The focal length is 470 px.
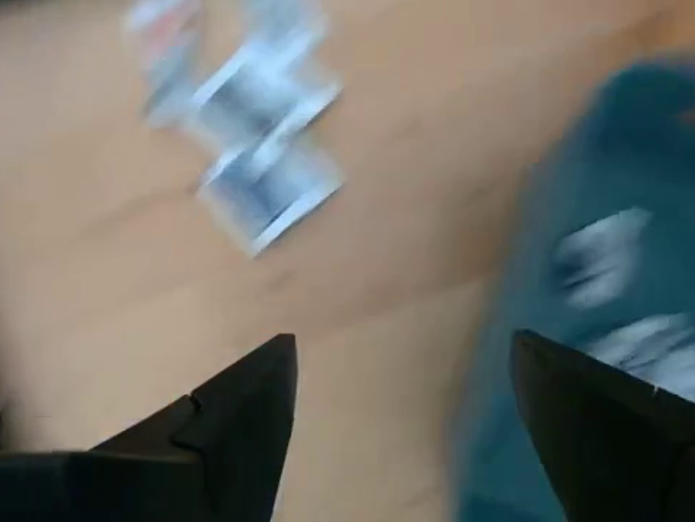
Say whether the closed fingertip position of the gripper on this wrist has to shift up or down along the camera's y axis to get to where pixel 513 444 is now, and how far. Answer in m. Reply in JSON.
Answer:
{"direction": "down", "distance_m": 0.071}

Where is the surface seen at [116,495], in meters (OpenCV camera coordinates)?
(-0.021, 0.021, 0.042)

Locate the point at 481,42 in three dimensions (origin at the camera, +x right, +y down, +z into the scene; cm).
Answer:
(6.8, -11.1, 23.8)

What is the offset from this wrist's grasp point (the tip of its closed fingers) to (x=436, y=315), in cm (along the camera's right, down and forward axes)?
(3.2, 0.7, 12.2)

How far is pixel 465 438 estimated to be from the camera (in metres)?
0.23

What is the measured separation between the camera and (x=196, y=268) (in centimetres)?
23.1

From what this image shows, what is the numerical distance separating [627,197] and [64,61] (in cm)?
29.2

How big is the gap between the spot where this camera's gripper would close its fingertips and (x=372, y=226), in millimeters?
129

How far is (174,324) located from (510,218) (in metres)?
0.17

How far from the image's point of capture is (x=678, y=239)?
23.4 centimetres

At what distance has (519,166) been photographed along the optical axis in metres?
0.23

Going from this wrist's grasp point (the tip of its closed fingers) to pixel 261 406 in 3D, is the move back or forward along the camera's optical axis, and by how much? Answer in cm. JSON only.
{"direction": "back", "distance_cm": 3.0}

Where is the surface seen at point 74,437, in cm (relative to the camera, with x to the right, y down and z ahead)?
(-13.3, 8.6, 22.8)

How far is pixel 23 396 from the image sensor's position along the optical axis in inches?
8.99

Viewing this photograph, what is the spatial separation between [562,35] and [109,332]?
0.895 ft

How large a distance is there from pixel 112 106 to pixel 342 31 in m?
0.12

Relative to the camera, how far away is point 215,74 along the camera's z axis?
0.23 meters

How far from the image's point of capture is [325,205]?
9.15 inches

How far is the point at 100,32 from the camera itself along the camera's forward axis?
0.24 metres

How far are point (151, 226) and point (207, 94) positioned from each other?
0.07m

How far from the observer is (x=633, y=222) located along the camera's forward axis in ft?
0.77

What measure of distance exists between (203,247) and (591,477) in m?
0.20
